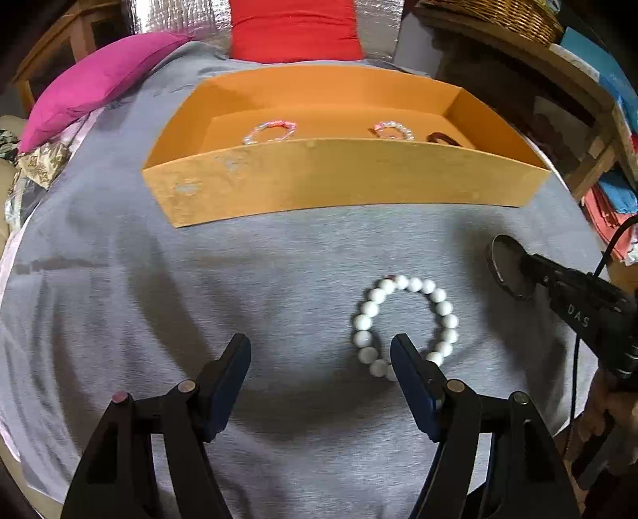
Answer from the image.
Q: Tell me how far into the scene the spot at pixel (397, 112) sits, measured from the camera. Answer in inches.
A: Roughly 10.8 inches.
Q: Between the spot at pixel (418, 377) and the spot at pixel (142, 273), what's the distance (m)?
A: I get 0.189 meters.
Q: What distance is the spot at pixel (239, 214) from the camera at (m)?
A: That's 0.170 meters.
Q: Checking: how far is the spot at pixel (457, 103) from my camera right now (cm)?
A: It's roughly 25.8 centimeters from the lens.
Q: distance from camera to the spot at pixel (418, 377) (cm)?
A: 8.0 centimeters or so.
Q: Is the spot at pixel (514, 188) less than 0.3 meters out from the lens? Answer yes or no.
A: yes
